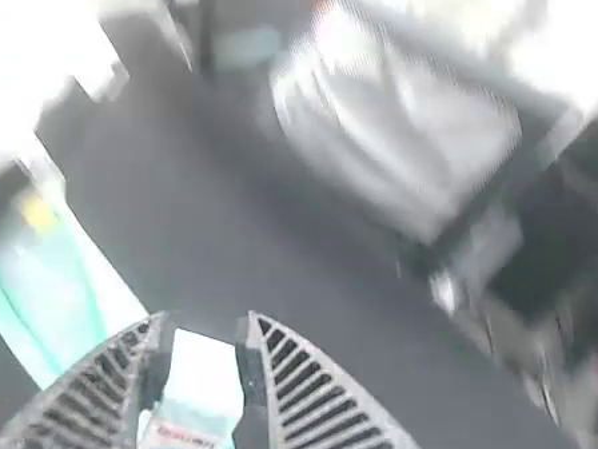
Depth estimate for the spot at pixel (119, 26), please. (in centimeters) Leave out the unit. 63.0
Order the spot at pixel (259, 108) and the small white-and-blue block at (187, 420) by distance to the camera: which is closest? small white-and-blue block at (187, 420)
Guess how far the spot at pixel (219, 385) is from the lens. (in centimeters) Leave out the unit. 11.8
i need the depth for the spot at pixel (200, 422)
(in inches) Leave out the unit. 4.7
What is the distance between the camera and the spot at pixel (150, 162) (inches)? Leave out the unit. 20.1
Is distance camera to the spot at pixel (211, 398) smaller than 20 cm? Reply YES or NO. YES.
